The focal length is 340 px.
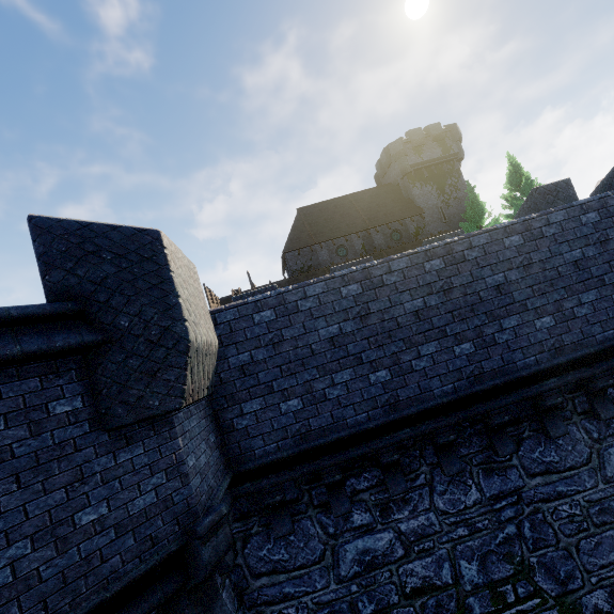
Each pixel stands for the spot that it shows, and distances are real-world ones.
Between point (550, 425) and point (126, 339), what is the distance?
6806 millimetres

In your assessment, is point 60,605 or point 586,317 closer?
point 60,605

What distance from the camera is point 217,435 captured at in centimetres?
517

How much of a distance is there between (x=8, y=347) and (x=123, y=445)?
130 cm

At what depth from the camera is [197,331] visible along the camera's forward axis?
3.63 meters

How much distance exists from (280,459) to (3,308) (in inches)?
157

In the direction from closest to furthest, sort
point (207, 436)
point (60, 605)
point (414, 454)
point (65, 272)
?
point (60, 605) → point (65, 272) → point (207, 436) → point (414, 454)

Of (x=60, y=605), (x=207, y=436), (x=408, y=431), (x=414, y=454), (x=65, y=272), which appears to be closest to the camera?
(x=60, y=605)

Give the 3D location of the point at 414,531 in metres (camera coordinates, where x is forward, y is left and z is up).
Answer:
(5.71, -1.83, -3.81)

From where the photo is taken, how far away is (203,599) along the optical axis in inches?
140

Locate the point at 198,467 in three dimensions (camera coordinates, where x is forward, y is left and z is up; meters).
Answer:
(3.94, 1.28, -1.88)

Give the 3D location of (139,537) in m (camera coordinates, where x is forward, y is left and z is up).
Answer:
(3.09, 1.55, -2.14)

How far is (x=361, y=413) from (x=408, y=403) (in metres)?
0.79

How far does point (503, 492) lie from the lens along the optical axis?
19.3 ft

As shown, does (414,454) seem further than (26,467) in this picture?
Yes

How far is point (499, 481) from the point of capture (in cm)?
591

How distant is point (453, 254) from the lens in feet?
19.5

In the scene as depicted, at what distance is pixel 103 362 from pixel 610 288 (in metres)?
7.81

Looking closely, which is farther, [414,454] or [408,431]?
[414,454]

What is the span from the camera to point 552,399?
19.1 ft

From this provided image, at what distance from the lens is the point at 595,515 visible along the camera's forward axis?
19.4 ft

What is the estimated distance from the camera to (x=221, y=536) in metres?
3.61

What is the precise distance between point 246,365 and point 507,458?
4.87 m
